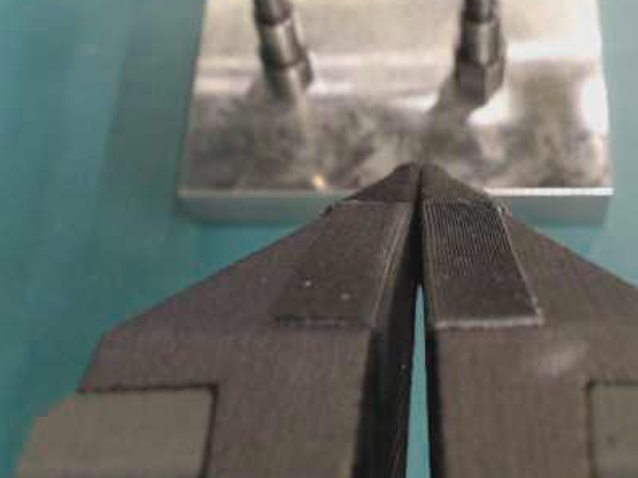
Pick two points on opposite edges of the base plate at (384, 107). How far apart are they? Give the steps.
Physical size ≈ 15.2 cm
Edges: (192, 92), (604, 92)
Size in pixels = 604 − 192 = 412 px
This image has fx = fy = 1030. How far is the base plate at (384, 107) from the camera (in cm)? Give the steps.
Depth = focal length × physical size / size in pixels = 1030 × 15.2 / 412 = 38.0 cm
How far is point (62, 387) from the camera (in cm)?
35.2
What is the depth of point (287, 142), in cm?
36.9
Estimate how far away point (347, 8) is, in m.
0.397
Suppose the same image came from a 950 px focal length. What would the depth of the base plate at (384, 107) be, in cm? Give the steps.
Depth = focal length × physical size / size in pixels = 950 × 15.2 / 412 = 35.0 cm
